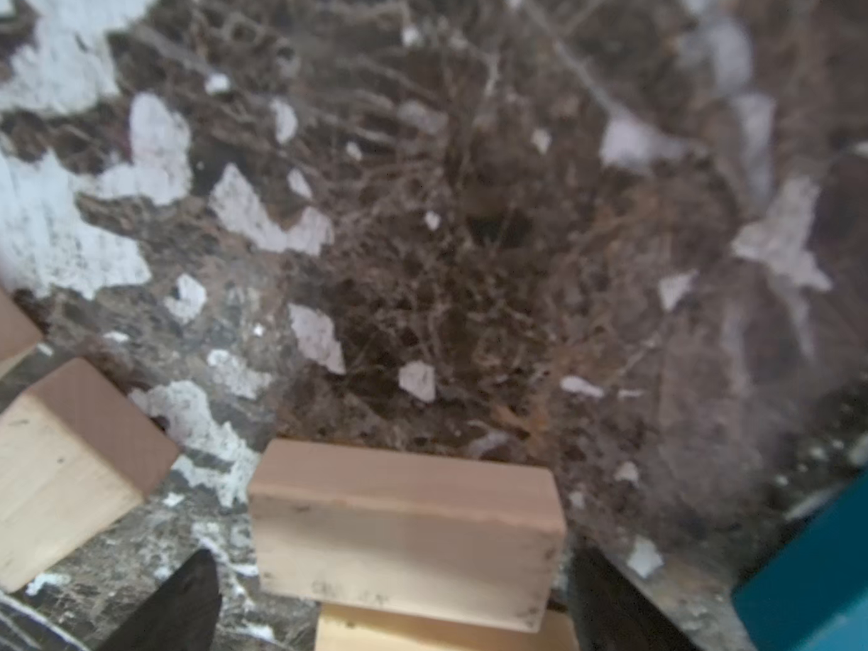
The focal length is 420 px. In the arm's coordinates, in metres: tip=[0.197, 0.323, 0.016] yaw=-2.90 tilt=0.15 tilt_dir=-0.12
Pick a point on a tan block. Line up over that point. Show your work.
Tan block: pixel (408, 523)
Where the gripper would land: (394, 575)
Gap right in the image ~ 0.004 m
Gap up in the image ~ 0.023 m
Image right, in the arm's axes = (cos(yaw), sin(yaw)) = (cos(-2.90), sin(-2.90)) = (-0.971, -0.239)
Image up, in the arm's axes = (-sin(yaw), cos(yaw)) = (0.239, -0.971)
Move = gap right * image right + gap up * image up = 0.004 * (-0.971, -0.239) + 0.023 * (0.239, -0.971) = (0.002, -0.023) m
New position = tip + move = (0.197, 0.323) + (0.002, -0.023) = (0.199, 0.300) m
Distance to move = sqrt(0.002**2 + (-0.023)**2) = 0.023 m
Lined up already (within 0.02 m)? 0.023 >= 0.02, so no
